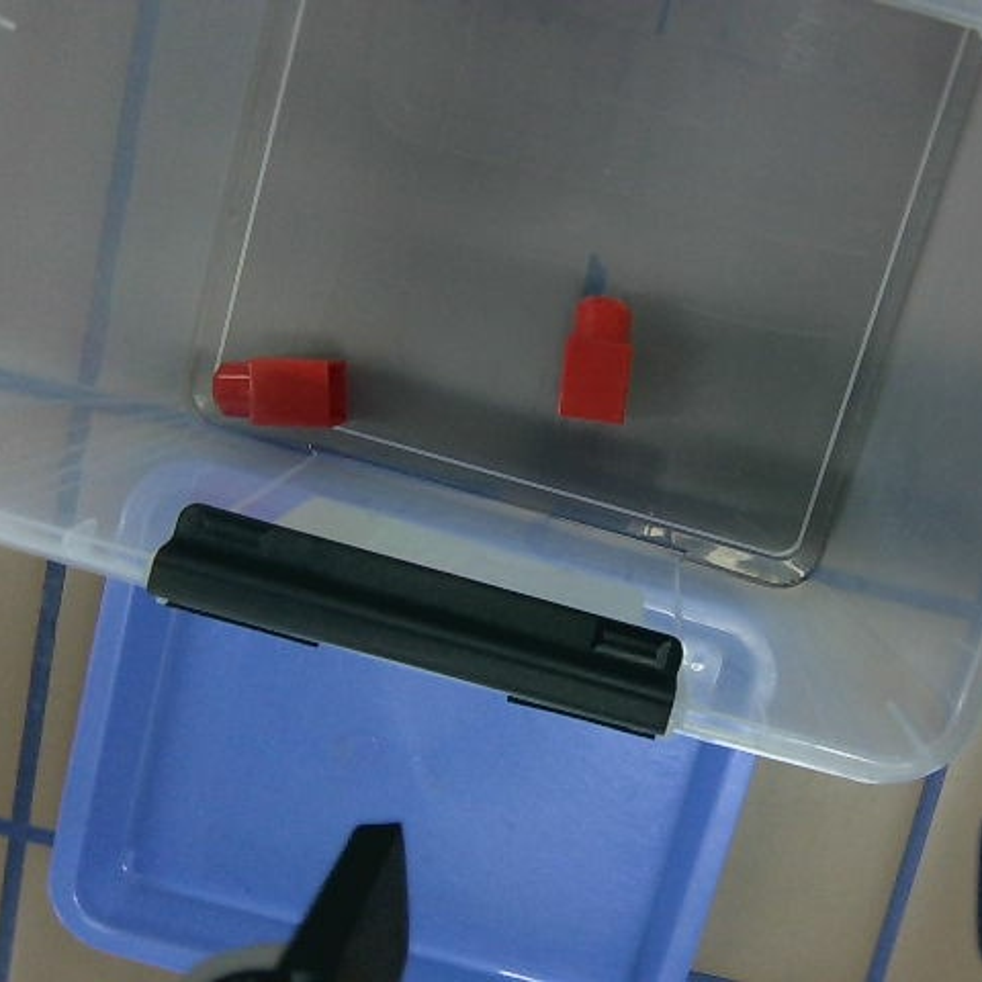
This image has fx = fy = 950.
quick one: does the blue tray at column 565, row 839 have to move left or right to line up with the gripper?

Right.

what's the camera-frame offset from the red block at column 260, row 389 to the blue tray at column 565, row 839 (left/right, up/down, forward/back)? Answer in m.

0.138 metres right, 0.236 metres down, 0.069 metres forward.

